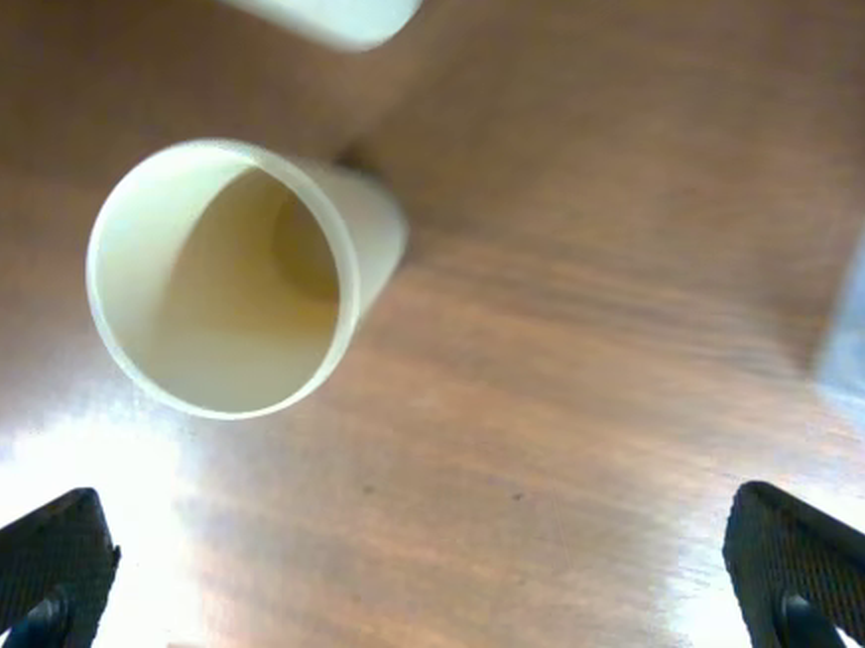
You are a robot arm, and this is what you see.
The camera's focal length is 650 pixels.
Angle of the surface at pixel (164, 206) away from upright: 4°
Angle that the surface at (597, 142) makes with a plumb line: 90°
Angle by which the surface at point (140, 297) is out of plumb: 7°
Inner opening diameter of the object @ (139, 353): 0.085m
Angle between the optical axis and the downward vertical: 16°
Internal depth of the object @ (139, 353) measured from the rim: 0.163m
